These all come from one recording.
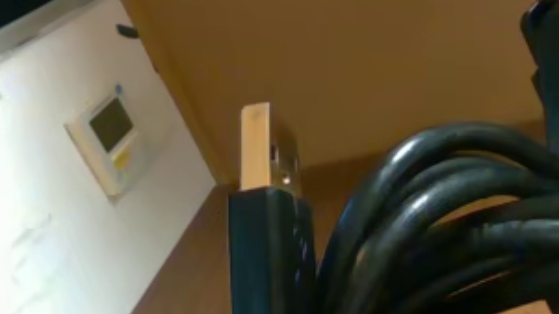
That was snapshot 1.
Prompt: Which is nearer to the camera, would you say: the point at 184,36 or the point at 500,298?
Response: the point at 500,298

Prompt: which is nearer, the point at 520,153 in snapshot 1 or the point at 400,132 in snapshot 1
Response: the point at 520,153 in snapshot 1

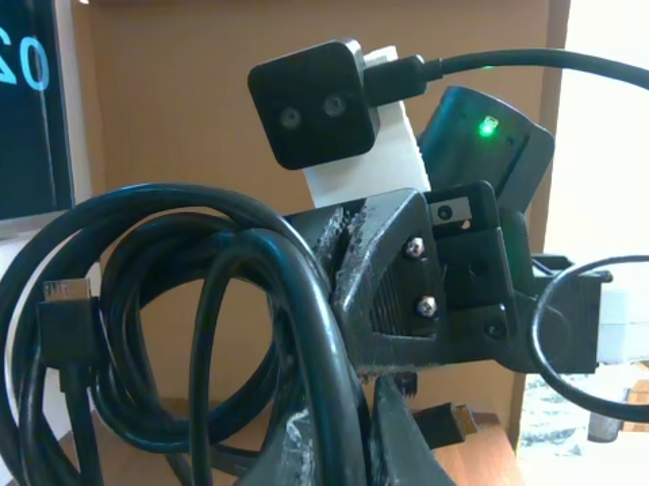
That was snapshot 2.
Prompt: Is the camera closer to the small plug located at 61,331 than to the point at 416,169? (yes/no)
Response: yes

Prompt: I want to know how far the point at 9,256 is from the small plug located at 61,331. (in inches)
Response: 27.5 in

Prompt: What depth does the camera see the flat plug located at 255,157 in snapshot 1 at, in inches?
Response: 3.4 in

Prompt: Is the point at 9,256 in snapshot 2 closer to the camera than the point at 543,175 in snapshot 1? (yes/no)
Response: no

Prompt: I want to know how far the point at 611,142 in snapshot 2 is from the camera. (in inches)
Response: 83.3 in

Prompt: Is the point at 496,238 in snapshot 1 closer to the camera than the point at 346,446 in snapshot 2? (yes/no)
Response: no

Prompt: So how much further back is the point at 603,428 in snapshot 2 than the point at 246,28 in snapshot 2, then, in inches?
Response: 47.2 in

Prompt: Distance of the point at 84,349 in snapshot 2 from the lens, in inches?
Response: 5.7 in

